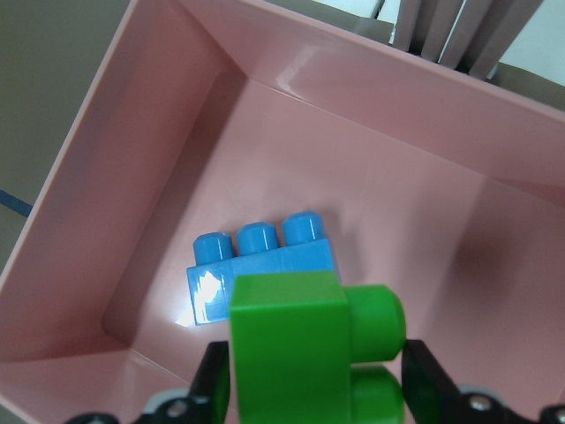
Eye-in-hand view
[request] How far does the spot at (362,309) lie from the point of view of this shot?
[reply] I'd estimate 5.4 inches.
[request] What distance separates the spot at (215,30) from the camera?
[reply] 9.7 inches, roughly.
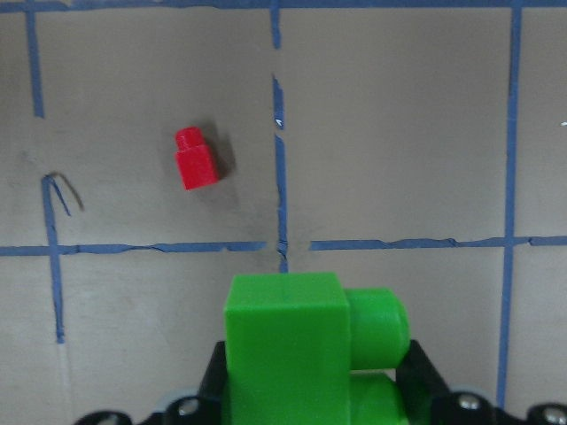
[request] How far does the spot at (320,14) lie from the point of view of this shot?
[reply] I'd estimate 15.7 inches.
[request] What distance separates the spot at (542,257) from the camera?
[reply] 17.2 inches, roughly.
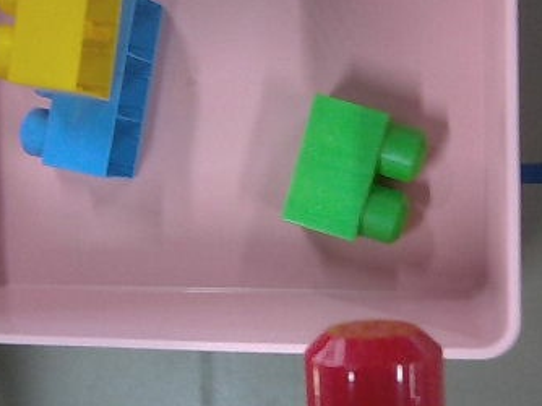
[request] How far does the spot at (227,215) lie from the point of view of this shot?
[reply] I'd estimate 16.2 inches.
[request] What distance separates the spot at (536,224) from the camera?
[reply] 14.6 inches, roughly.
